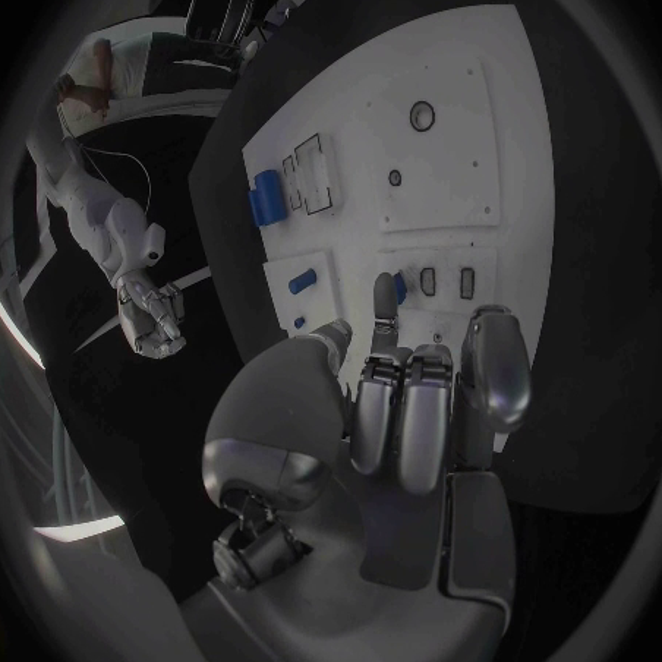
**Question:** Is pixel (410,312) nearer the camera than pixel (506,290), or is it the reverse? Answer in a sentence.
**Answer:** Pixel (506,290) sits closer.

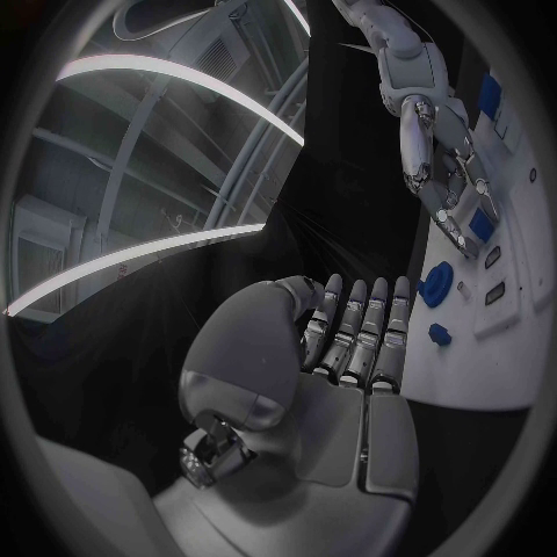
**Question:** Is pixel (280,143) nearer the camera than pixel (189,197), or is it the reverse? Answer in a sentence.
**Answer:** Pixel (189,197) sits closer.

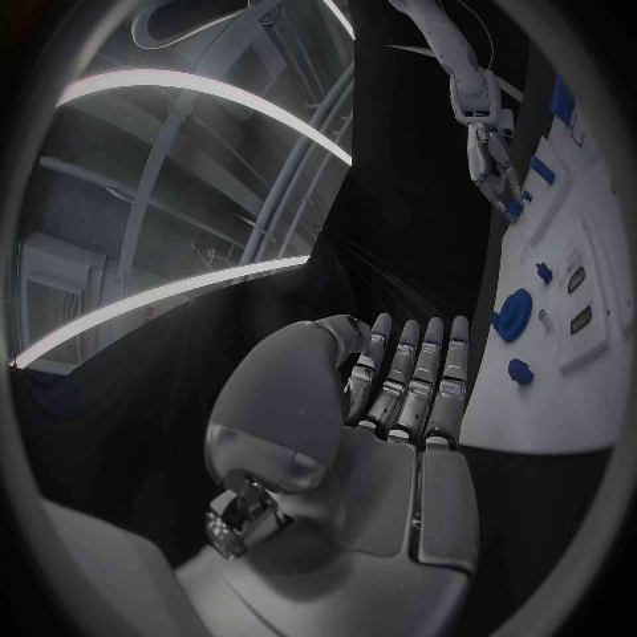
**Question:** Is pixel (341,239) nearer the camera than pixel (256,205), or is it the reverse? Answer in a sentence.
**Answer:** Pixel (341,239) sits closer.

